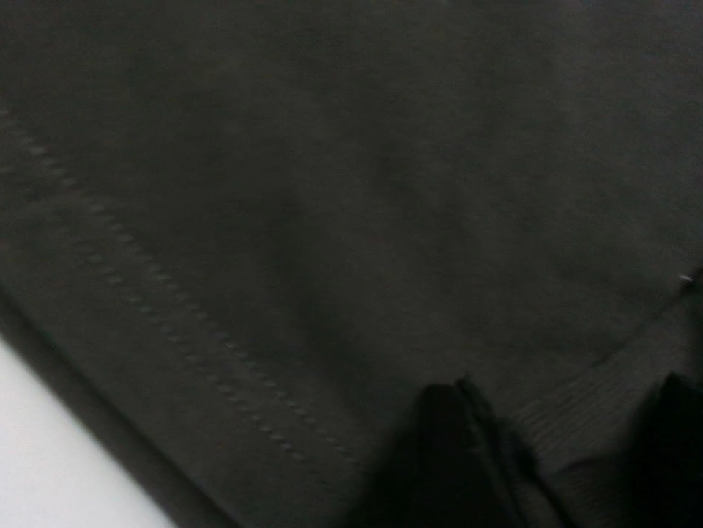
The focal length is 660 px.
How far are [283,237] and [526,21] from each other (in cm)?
6.9

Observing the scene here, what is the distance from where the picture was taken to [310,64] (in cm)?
14.0

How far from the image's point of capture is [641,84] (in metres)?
0.146

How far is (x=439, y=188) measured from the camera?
0.448 feet

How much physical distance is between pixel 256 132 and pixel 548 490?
0.297 feet

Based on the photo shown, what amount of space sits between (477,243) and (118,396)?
0.250 feet

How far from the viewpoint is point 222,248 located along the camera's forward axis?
131 millimetres

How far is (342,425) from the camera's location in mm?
128

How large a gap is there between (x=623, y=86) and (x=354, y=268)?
0.071m

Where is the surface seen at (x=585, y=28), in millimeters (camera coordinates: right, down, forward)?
(50, -50, 145)

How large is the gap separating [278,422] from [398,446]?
2.4 cm

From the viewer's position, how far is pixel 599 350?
0.450 ft

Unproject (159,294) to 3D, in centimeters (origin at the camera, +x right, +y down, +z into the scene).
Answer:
(-3.7, 0.6, 12.7)

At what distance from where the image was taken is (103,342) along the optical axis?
0.123 m

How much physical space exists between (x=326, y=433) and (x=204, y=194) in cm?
5.3

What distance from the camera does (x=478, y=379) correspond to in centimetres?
13.2

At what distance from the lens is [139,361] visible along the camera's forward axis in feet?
0.404

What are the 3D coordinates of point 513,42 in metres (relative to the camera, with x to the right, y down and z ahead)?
(0.034, -0.047, 0.142)
